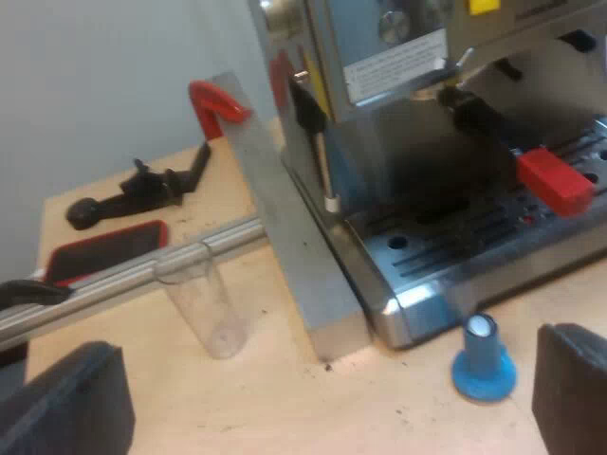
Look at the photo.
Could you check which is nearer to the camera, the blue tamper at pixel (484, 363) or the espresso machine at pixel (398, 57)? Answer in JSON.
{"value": "espresso machine"}
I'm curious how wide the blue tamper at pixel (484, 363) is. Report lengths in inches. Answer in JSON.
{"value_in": 1.7}
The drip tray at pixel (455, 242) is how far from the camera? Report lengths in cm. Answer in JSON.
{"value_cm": 51.3}
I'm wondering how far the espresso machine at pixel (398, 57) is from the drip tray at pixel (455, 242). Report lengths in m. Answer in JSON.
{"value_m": 0.205}
